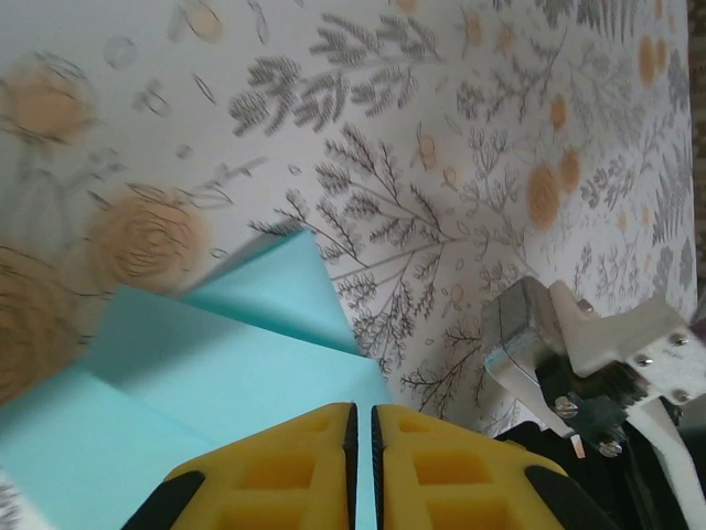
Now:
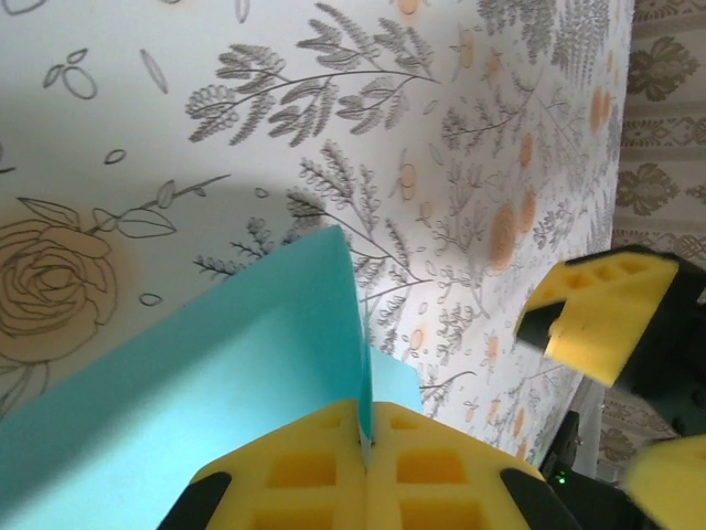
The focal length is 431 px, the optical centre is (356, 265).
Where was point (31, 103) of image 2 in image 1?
[129, 121]
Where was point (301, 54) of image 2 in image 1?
[313, 57]
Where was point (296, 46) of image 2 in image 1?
[308, 52]
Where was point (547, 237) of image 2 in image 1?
[600, 196]
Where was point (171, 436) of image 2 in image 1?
[244, 356]
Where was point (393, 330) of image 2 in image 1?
[430, 284]
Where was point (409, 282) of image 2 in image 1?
[441, 240]
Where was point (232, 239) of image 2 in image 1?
[275, 206]
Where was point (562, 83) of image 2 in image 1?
[594, 40]
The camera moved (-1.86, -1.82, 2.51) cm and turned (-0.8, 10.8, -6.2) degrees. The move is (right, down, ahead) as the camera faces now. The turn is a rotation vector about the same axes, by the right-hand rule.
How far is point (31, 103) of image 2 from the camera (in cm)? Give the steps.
Same point in image 1: (129, 121)
Lens distortion: small
Corrected for the turn = (129, 121) rotated by (0.8, -10.8, 6.2) degrees = (31, 64)
Disparity in y = 64 - 103 = -39 px
Pixels from centre = 64 - 265 = -201 px
Depth = (focal length · move down - pixels from centre · move ahead) / disparity = (431 · (-1.82) - (-201) · 2.51) / (-39) = (-784.42 - (-504.51)) / (-39) = -279.91 / (-39) = 7.2 cm
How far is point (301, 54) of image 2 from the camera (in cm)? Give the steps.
Same point in image 1: (313, 57)
Lens distortion: small
Corrected for the turn = (313, 57) rotated by (0.8, -10.8, 6.2) degrees = (252, 34)
Disparity in x = 252 - 301 = -49 px
Pixels from centre = 252 - 356 = -104 px
Depth = (focal length · move right - pixels from centre · move ahead) / disparity = (431 · (-1.86) - (-104) · 2.51) / (-49) = (-801.66 - (-261.04)) / (-49) = -540.62 / (-49) = 11.0 cm
